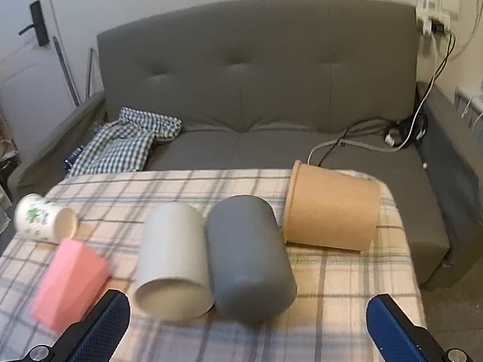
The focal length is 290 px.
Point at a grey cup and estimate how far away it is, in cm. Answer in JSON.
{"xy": [253, 283], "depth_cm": 21.3}
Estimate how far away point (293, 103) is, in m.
0.868
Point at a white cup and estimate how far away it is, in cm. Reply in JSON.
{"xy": [45, 220], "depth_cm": 31.4}
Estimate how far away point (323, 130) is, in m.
0.892
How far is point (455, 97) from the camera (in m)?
0.821
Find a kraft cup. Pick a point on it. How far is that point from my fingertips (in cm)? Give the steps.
Where the fingertips would meet: at (251, 290), depth ≈ 12.9 cm
Kraft cup: at (332, 208), depth ≈ 25.3 cm
Forward = object depth − fingertip depth = 25.3 − 12.9 = 12.4 cm
Right of the fingertips ≈ 7.5 cm
Down from the fingertips ≈ -4.0 cm
Total distance = √(forward² + right² + down²) = √(12.4² + 7.5² + (-4.0)²) = 15.0 cm
